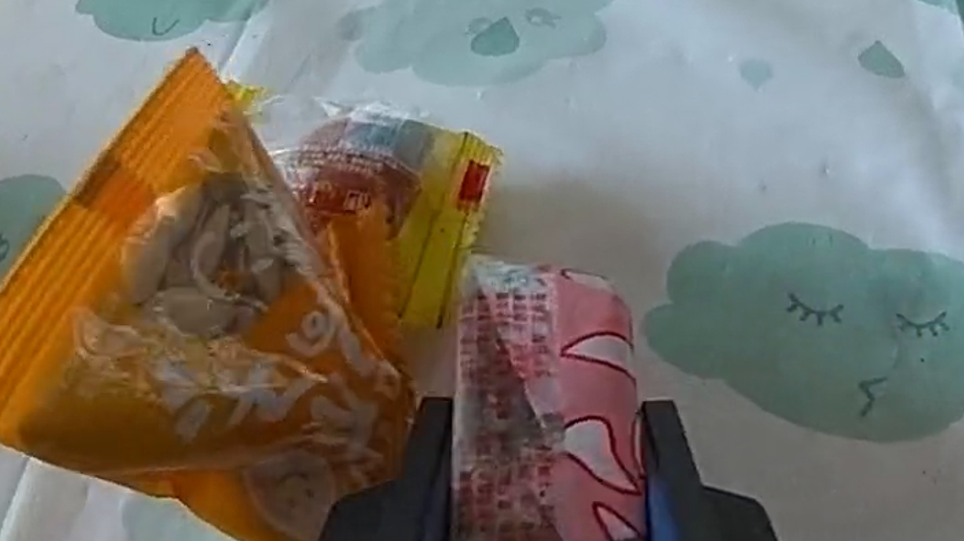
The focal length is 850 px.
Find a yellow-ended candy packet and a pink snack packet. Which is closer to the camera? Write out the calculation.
Yellow-ended candy packet: at (392, 197), depth ≈ 14.4 cm
Pink snack packet: at (549, 445), depth ≈ 10.2 cm
Depths: 10.2 < 14.4
Closer: pink snack packet
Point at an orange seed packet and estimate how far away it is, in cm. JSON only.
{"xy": [201, 332], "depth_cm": 11.0}
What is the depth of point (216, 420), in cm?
10.0
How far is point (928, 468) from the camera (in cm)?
12.7
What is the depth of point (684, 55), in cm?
19.1
